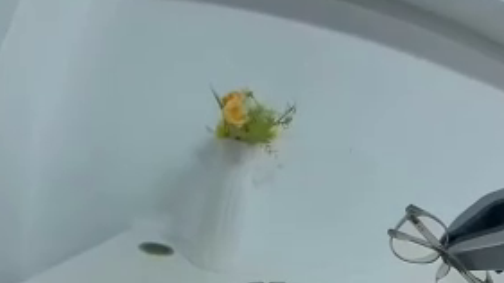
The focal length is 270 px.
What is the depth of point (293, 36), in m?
0.640
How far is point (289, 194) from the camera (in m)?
0.608
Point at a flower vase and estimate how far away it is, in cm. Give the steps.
Position in the image: (221, 215)
Endpoints: (199, 199), (246, 212)
Span in the image = √((246 − 199)² + (212 − 199)²) = 49 px
Real span ≈ 8.9 cm
Depth = focal length × real span / span in the image = 270 × 8.9 / 49 = 49.0 cm
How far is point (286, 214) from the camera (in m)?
0.604
